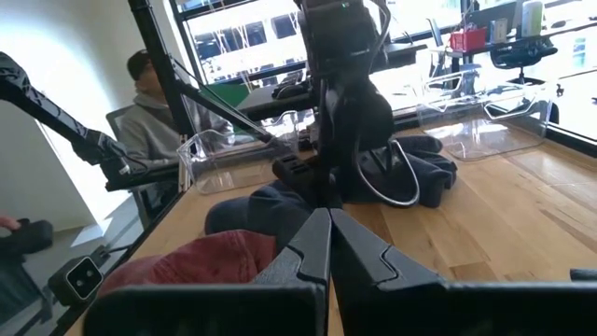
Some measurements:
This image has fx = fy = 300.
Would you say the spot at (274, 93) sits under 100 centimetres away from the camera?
Nope

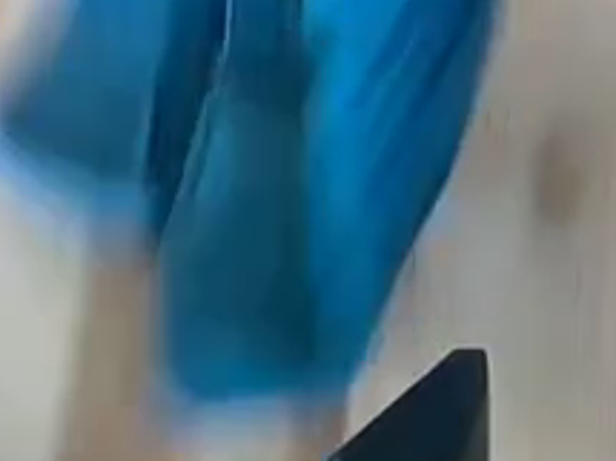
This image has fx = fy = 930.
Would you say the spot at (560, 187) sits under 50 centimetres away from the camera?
Yep

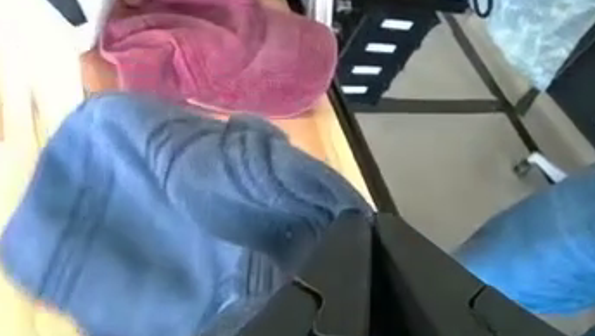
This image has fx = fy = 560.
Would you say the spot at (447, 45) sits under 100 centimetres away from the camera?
Nope

